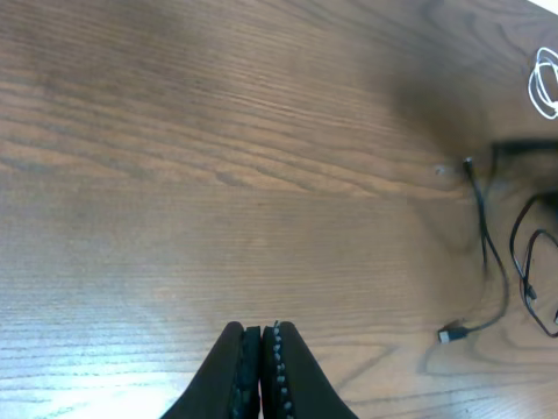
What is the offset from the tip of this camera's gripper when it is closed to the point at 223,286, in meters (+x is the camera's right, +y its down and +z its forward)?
(-0.048, 0.040, 0.266)

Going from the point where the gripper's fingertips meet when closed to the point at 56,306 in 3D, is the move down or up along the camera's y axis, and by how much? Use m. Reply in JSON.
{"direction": "down", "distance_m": 0.044}

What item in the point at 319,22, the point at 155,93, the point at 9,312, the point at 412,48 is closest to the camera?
the point at 9,312

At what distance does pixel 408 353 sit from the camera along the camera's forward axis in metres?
0.475

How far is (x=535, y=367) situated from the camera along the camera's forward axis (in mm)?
604

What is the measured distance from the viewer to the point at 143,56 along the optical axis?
33.5 centimetres

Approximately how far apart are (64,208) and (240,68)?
0.700 feet

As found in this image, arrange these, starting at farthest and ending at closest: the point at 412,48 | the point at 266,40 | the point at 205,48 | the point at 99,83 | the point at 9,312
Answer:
the point at 412,48 → the point at 266,40 → the point at 205,48 → the point at 99,83 → the point at 9,312

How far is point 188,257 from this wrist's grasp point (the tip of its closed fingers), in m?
0.263

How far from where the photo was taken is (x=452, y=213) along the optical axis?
1.728 ft

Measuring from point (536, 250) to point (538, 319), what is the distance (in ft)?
0.357

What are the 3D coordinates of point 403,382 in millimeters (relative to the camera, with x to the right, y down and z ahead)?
(153, 212, 468)

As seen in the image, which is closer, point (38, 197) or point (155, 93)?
point (38, 197)

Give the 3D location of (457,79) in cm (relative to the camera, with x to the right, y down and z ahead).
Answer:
(25.3, -18.5, 54.7)

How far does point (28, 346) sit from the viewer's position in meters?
0.281

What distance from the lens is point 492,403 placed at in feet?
1.801

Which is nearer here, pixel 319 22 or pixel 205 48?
pixel 205 48

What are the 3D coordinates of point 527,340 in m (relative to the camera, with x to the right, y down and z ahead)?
(0.383, 0.202, 0.597)

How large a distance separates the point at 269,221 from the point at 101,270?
0.164 m

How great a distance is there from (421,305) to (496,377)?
192 millimetres

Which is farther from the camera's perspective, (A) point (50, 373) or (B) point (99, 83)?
(B) point (99, 83)

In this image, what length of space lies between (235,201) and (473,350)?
40.8cm

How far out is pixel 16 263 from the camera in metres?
0.280

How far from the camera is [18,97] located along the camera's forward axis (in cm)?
28.6

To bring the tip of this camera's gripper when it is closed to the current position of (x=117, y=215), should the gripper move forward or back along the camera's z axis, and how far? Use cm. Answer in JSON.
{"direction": "forward", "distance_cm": 22.3}

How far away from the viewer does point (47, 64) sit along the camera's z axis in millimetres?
296

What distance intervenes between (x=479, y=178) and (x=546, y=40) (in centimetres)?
32.2
